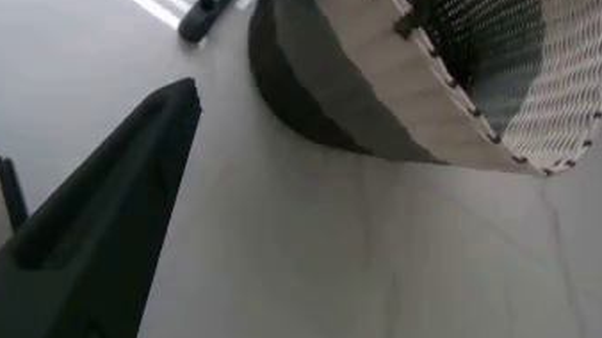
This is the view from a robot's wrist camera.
**Question:** what depth is the spot at (497,223) at
[A] 18 centimetres
[B] 103 centimetres
[C] 33 centimetres
[D] 58 centimetres
**Answer:** B

**Question:** Camera distance of the spot at (20,155)?
[A] 84 centimetres
[B] 133 centimetres
[C] 333 centimetres
[D] 210 centimetres
**Answer:** A

**Question:** ok so the spot at (556,59) and the spot at (93,88), which one is further away from the camera in this shot
[A] the spot at (556,59)
[B] the spot at (93,88)
**Answer:** B

**Question:** Depth of the spot at (453,290) from the viewer?
[A] 100 centimetres
[B] 52 centimetres
[C] 194 centimetres
[D] 377 centimetres
**Answer:** A

**Question:** Is the spot at (195,310) out past 39 centimetres from the camera?
[A] No
[B] Yes
**Answer:** B

**Question:** What's the as-the-crow-flies distance from the spot at (497,223) to the spot at (453,290)?
[A] 15 centimetres
[B] 53 centimetres
[C] 8 centimetres
[D] 28 centimetres
**Answer:** A

